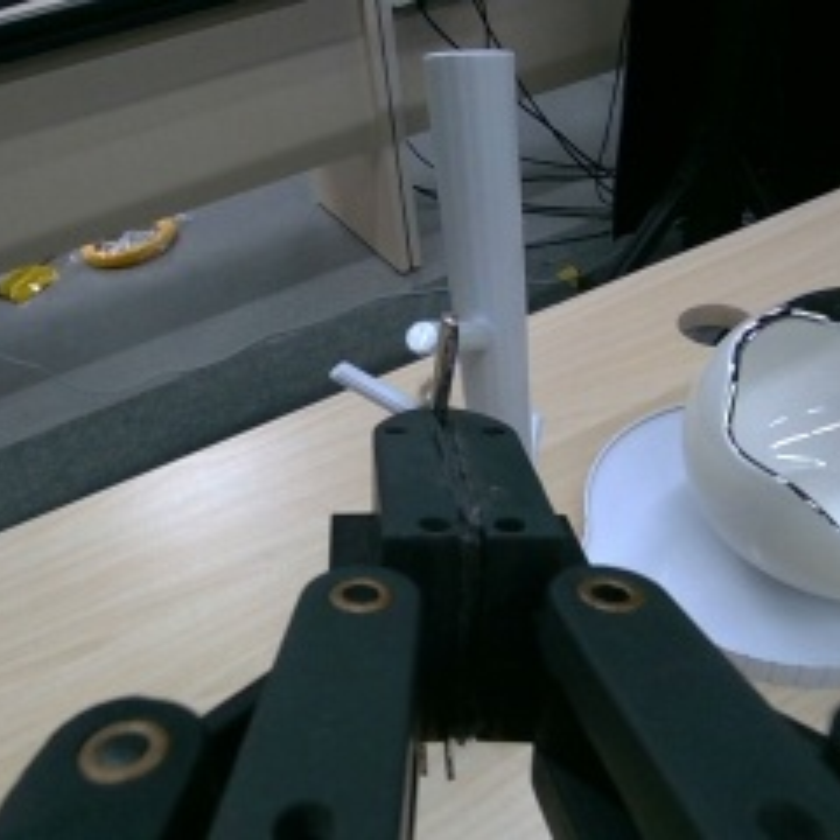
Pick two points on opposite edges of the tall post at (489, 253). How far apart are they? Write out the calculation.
Actual size ~ 2.0 cm
Endpoints: (441, 258), (522, 250)
Size in the image = sqrt((522 - 441)**2 + (258 - 250)**2) = 81 px
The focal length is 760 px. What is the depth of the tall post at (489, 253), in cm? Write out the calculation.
Depth = focal length * actual size / size in the image = 760 * 2.0 / 81 = 18.8 cm
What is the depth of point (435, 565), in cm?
8.3
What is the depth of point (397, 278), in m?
1.809
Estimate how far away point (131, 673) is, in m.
0.364
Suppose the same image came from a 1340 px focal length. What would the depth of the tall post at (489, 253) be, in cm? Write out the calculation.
Depth = focal length * actual size / size in the image = 1340 * 2.0 / 81 = 33.1 cm
